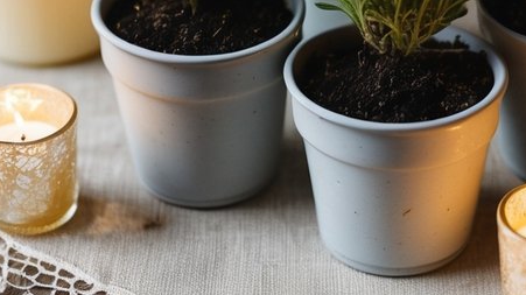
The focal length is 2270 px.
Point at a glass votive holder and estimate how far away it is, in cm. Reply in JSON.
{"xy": [23, 156], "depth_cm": 95.4}
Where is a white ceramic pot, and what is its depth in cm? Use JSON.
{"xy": [392, 171], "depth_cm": 91.4}
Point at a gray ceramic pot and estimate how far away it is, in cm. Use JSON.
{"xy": [200, 104], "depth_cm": 95.3}
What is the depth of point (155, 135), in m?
0.973
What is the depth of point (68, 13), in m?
1.086
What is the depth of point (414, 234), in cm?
93.7
